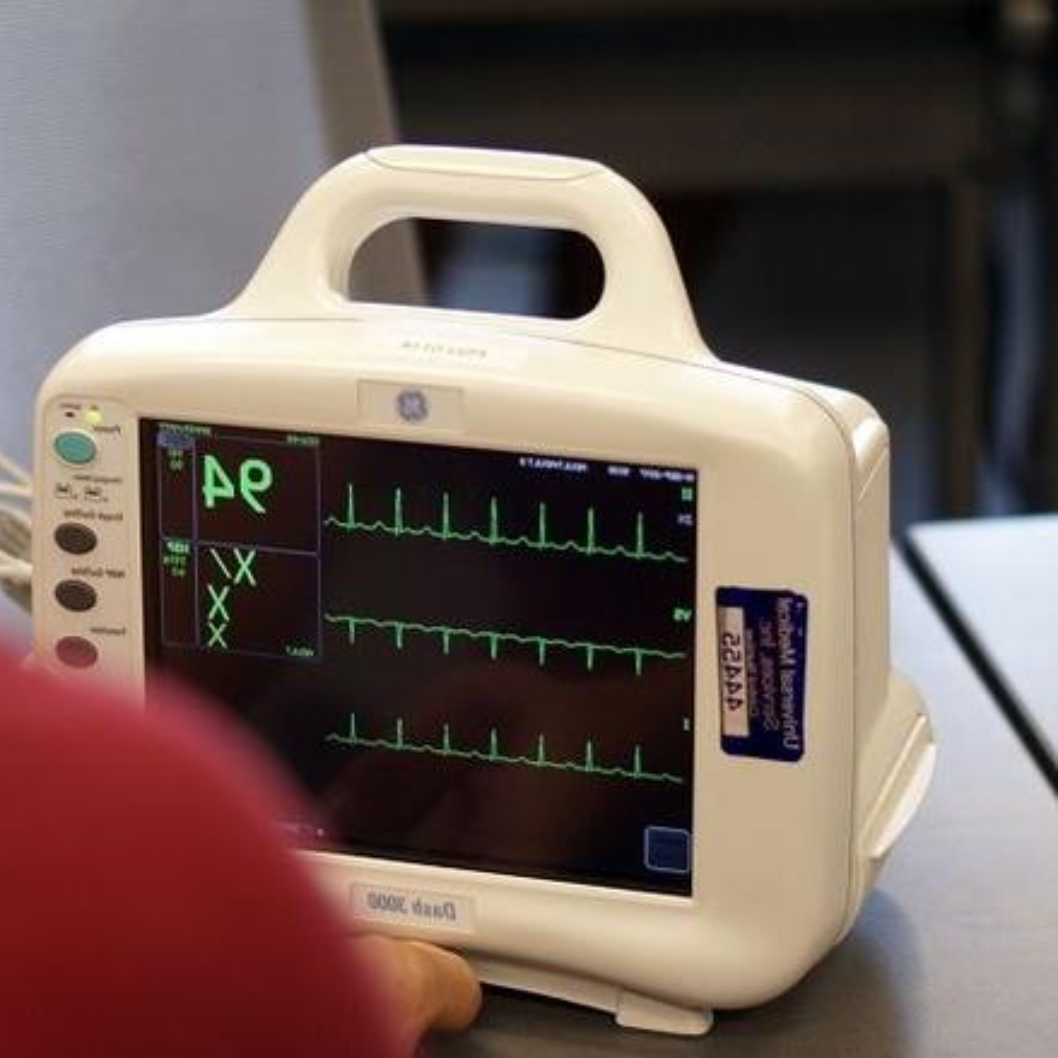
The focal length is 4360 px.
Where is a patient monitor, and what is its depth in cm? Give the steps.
Location: (504, 596)
Endpoints: (143, 321), (873, 878)
Apparent span = sqrt((873 - 143)**2 + (878 - 321)**2) = 918 px
True span ~ 28.1 cm
Distance = focal length * true span / apparent span = 4360 * 28.1 / 918 = 133.5 cm
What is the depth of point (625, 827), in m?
1.337
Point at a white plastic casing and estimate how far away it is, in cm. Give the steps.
Location: (569, 408)
Endpoints: (259, 271), (873, 878)
Apparent span = sqrt((873 - 259)**2 + (878 - 271)**2) = 863 px
True span ~ 26.3 cm
Distance = focal length * true span / apparent span = 4360 * 26.3 / 863 = 132.9 cm
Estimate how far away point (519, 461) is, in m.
1.307
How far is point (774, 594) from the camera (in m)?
1.290
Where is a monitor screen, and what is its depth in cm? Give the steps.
Location: (439, 642)
Endpoints: (145, 492), (690, 767)
Apparent span = sqrt((690 - 145)**2 + (767 - 492)**2) = 610 px
True span ~ 18.7 cm
Distance = focal length * true span / apparent span = 4360 * 18.7 / 610 = 133.7 cm
